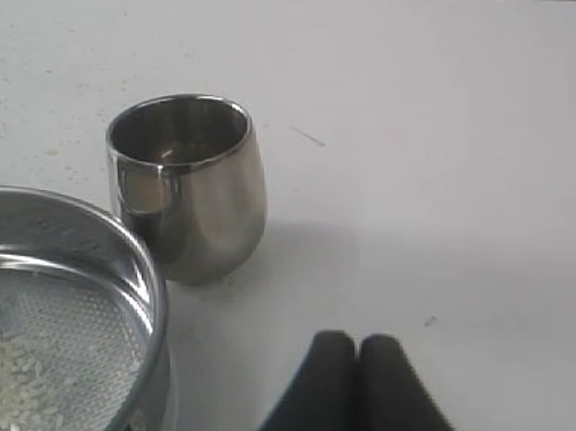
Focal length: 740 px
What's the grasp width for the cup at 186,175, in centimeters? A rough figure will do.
about 7 centimeters
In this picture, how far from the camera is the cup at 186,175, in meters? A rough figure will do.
about 0.34 meters
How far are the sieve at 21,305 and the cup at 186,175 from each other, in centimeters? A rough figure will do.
about 12 centimeters
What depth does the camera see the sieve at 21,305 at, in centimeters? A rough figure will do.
about 38 centimeters
